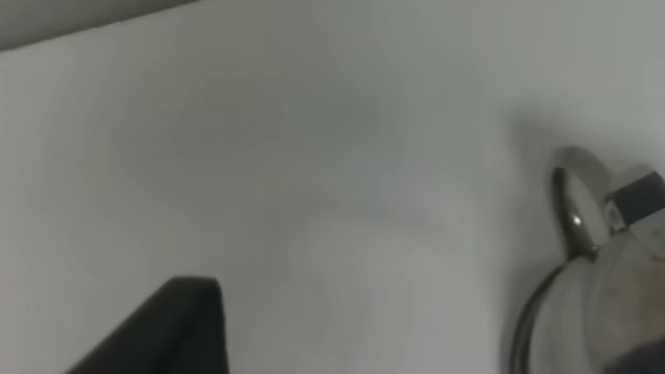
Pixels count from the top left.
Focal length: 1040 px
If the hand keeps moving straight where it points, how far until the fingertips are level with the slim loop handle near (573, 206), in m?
0.237
